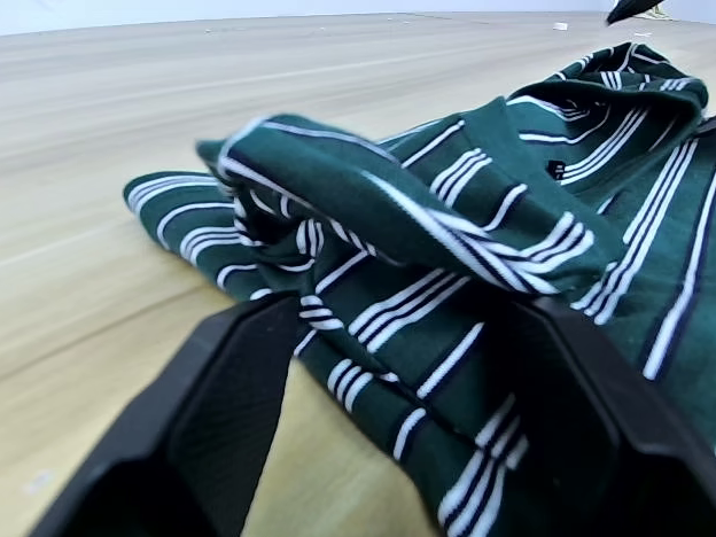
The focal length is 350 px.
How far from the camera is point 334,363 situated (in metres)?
0.10

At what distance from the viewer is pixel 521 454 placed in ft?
0.25

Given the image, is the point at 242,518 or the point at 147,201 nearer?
the point at 242,518

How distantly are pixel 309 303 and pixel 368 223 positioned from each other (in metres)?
0.03

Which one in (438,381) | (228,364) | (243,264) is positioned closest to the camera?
(228,364)

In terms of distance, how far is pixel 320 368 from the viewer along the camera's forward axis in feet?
0.34

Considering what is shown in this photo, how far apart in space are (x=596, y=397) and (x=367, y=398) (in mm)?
56

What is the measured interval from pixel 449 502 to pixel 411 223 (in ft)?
0.21

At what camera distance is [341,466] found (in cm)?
8.8

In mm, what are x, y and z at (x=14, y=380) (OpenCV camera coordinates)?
(-106, 35, 108)

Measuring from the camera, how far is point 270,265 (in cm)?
11.8

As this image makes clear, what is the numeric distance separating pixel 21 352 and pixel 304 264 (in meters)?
0.10

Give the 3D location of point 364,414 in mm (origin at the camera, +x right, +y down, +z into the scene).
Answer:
(2, 40, 93)

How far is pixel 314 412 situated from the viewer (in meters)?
0.10

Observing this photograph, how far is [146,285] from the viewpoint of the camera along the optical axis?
138mm

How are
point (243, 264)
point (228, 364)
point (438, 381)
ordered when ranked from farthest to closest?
point (243, 264) → point (438, 381) → point (228, 364)

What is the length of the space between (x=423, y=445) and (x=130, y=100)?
0.35m

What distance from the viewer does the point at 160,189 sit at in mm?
158

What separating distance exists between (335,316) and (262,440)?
0.04 meters

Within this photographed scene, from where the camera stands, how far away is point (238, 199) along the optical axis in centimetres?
11.7

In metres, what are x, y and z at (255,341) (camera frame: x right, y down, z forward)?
(-0.021, 0.015, 0.071)

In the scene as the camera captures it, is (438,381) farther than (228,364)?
Yes
